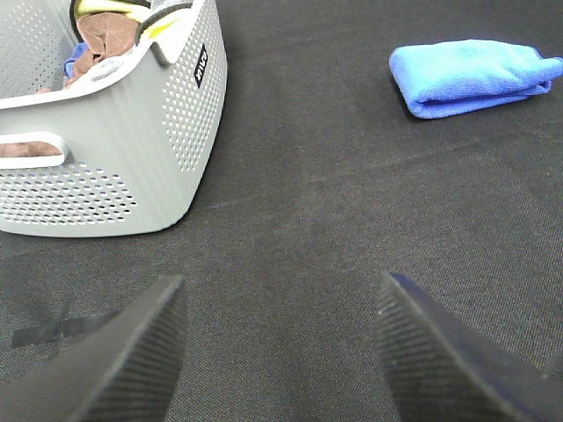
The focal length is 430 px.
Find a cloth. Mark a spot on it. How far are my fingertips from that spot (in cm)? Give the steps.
Where the fingertips would meet: pixel (279, 305), depth ≈ 12.1 cm
Cloth: pixel (444, 79), depth ≈ 48.7 cm
Forward = object depth − fingertip depth = 48.7 − 12.1 = 36.6 cm
Right of the fingertips ≈ 18.3 cm
Down from the fingertips ≈ -15.7 cm
Total distance = √(forward² + right² + down²) = √(36.6² + 18.3² + (-15.7)²) = 43.8 cm
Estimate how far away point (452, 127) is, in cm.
51.2
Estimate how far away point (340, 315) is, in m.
0.376
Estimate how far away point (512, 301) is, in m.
0.368
